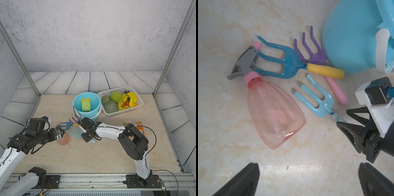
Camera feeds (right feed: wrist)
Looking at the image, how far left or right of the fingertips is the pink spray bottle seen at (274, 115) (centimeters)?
4.9 centimeters to the left
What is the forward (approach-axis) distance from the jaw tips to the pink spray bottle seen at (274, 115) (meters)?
0.085 meters
